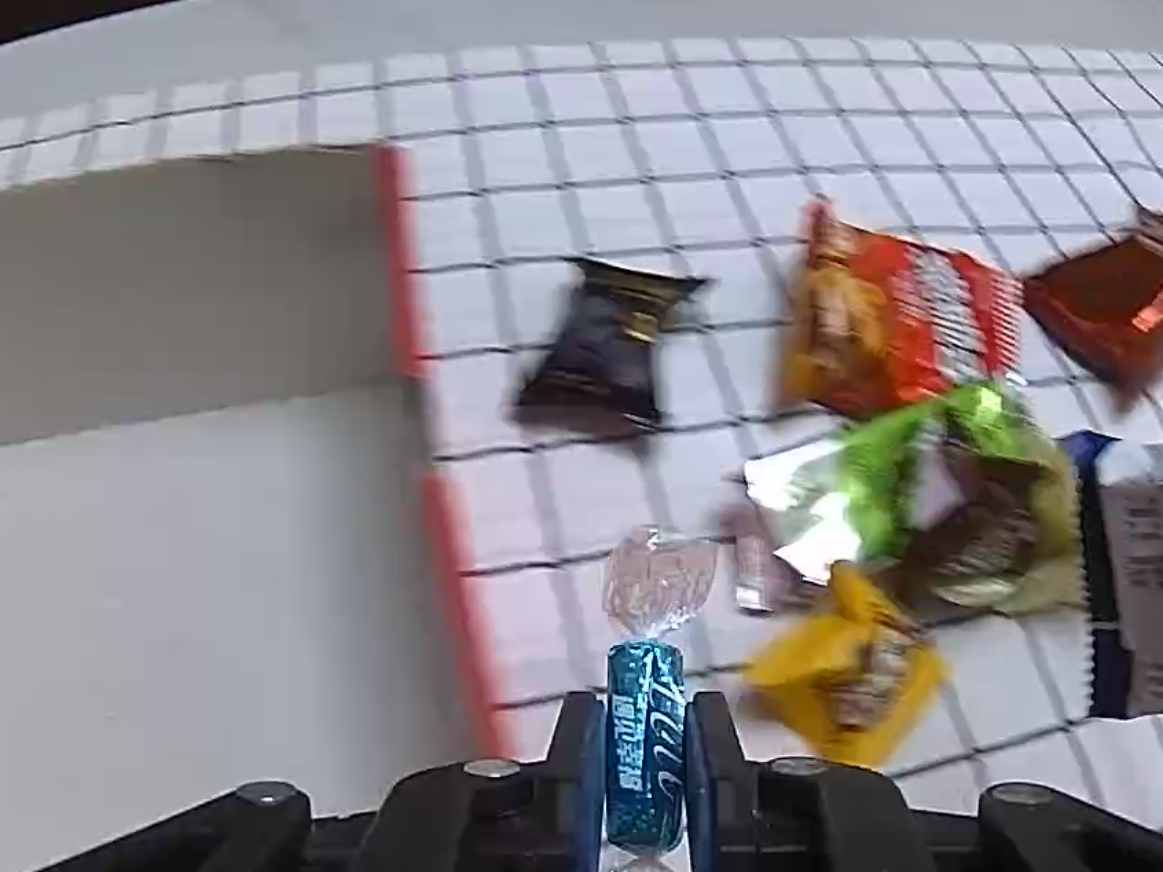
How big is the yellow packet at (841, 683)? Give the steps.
Real size ≈ 5.0 cm
Endpoints: (796, 735), (905, 613)
Apparent size = sqrt((905 - 796)^2 + (735 - 613)^2) = 164 px
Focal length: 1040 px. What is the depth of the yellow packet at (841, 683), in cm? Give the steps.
Distance = focal length * real size / apparent size = 1040 * 5.0 / 164 = 31.7 cm
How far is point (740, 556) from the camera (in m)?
0.337
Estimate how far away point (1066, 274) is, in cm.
41.8
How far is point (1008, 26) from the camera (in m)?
0.593
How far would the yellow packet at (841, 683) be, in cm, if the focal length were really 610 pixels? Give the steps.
Distance = focal length * real size / apparent size = 610 * 5.0 / 164 = 18.6 cm
